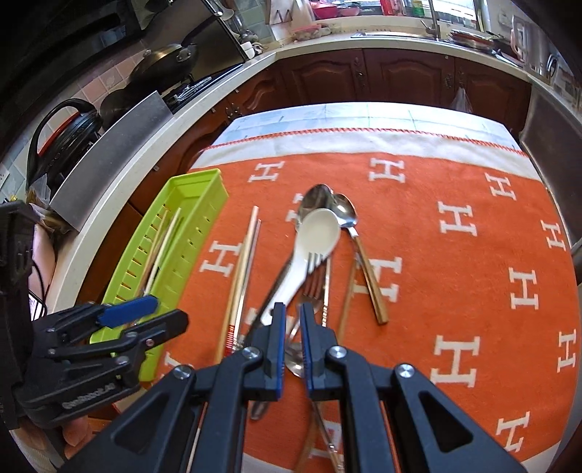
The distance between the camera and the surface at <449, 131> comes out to 27.2 cm.
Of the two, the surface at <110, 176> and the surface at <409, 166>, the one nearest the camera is the surface at <409, 166>.
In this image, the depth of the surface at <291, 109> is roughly 44.4 cm.
